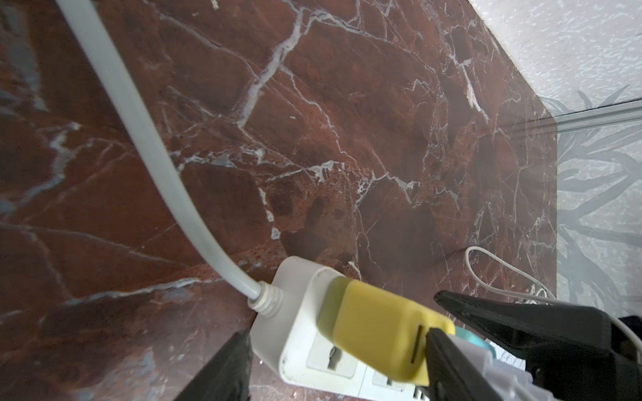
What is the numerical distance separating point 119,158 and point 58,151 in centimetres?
1.6

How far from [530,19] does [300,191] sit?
44.1 centimetres

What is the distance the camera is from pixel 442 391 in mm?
78

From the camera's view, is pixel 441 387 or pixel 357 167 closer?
pixel 441 387

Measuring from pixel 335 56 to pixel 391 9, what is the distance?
0.080 m

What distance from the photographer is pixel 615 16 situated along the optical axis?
0.329 m

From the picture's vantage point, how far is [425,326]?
96mm

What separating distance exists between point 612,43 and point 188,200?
62.1cm

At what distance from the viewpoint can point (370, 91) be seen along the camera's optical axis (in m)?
0.189

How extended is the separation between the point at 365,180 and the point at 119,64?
14.1 cm

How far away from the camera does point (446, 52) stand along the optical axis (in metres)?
0.256

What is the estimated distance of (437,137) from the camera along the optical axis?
0.802ft

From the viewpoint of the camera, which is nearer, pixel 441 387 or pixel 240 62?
pixel 441 387

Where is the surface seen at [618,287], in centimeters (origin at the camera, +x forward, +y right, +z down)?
(51.1, 63.1, 17.3)

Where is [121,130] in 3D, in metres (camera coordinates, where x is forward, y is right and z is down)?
(0.105, -0.077, -0.026)

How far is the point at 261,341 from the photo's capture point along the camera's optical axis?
4.88 inches

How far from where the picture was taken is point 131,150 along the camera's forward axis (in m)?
0.107

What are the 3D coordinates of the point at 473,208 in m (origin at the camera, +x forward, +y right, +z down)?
(0.289, 0.177, 0.008)

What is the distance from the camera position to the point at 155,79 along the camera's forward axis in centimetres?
11.2

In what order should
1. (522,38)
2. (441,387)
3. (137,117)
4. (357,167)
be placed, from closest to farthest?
(441,387) < (137,117) < (357,167) < (522,38)

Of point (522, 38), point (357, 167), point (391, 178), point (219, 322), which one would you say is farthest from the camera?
point (522, 38)

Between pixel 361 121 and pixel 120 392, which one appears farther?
pixel 361 121

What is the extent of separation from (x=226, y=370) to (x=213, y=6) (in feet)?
0.469
